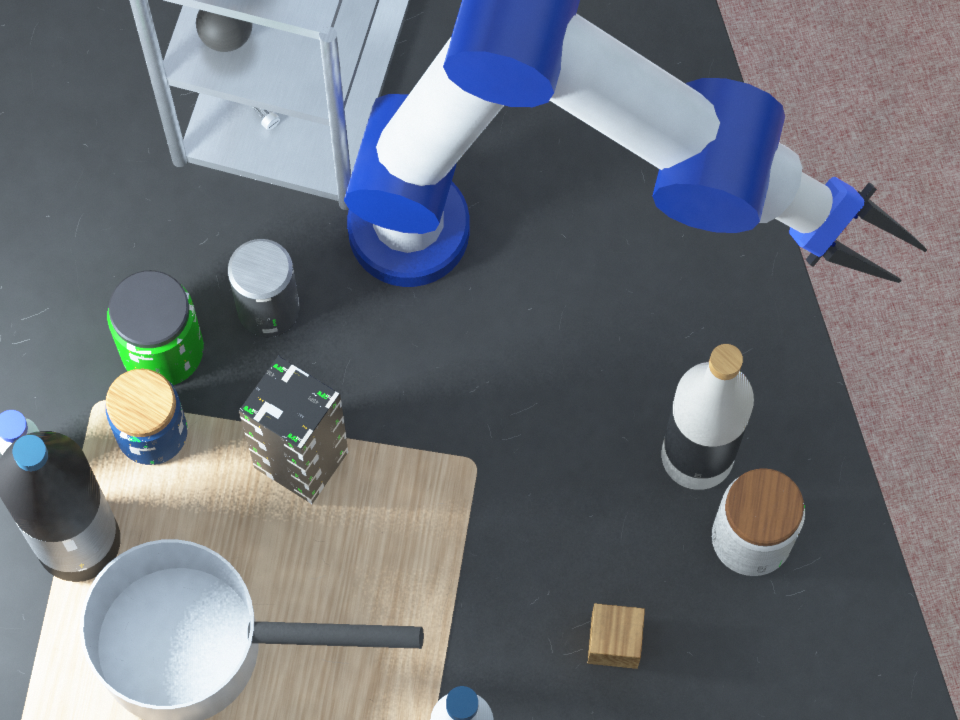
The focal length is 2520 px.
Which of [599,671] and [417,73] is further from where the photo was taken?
[417,73]

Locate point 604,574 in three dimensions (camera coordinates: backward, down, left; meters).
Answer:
(-2.585, 0.220, -0.128)

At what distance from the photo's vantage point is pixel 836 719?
8.323 ft

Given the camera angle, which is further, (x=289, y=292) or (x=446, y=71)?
(x=289, y=292)

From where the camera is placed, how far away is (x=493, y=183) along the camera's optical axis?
8.951 feet

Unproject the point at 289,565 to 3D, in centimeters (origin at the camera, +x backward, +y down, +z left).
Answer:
(-258.4, 21.1, 19.5)

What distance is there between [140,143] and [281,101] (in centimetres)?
27.3

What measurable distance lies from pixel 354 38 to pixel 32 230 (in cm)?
42.8

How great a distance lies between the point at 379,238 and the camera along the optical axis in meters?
2.664

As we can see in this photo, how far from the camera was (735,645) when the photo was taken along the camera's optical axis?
2561 millimetres

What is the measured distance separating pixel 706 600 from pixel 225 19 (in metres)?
0.762

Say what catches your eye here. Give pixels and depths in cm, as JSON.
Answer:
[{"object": "bolt", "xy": [267, 118], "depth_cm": 271.4}, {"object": "box", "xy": [295, 429], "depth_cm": 243.0}]

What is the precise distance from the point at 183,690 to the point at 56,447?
33.2cm

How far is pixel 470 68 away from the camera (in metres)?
2.169

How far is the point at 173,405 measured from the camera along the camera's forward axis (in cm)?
253.0

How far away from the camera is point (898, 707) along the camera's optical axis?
254.2cm

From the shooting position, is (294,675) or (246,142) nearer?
(294,675)

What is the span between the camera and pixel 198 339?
261.1cm
